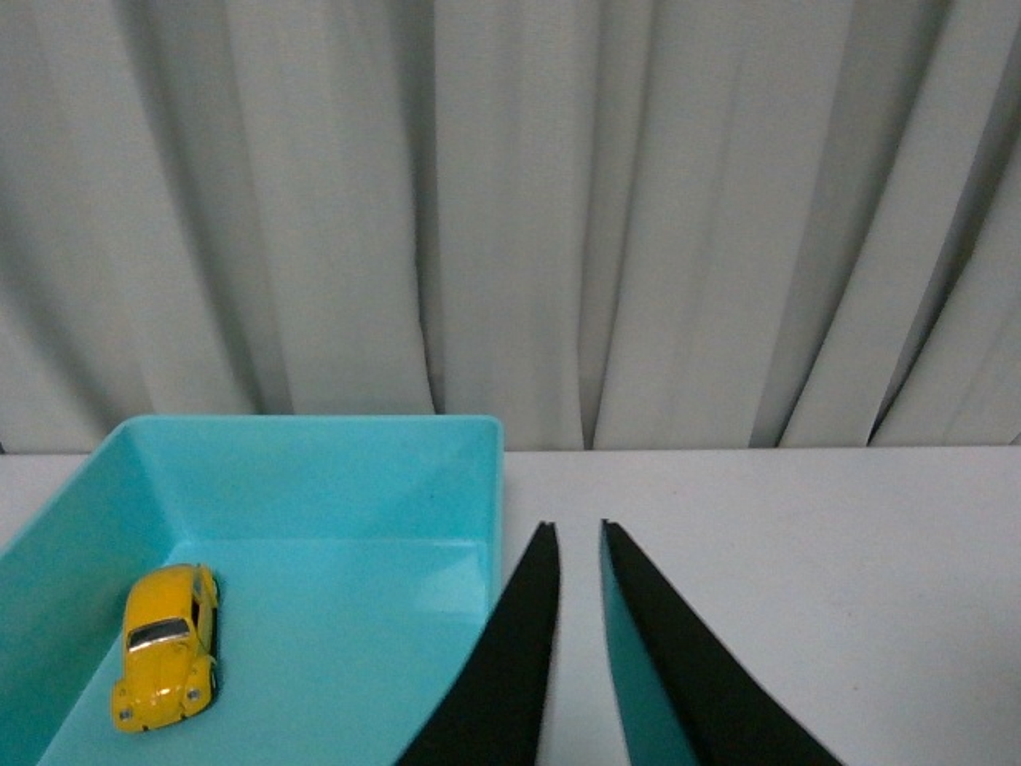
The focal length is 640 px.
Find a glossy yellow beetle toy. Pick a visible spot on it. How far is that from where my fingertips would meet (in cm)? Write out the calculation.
Where the fingertips would meet: pixel (565, 526), depth ≈ 10.2 cm
Glossy yellow beetle toy: pixel (165, 643), depth ≈ 33.4 cm
Forward = object depth - fingertip depth = 33.4 - 10.2 = 23.2 cm
Right of the fingertips ≈ -19.1 cm
Down from the fingertips ≈ 11.2 cm
Straight-line distance = √(forward² + right² + down²) = √(23.2² + (-19.1)² + 11.2²) = 32.1 cm
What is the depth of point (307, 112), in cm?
38.1
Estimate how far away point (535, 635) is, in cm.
7.3
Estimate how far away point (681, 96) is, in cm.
38.3
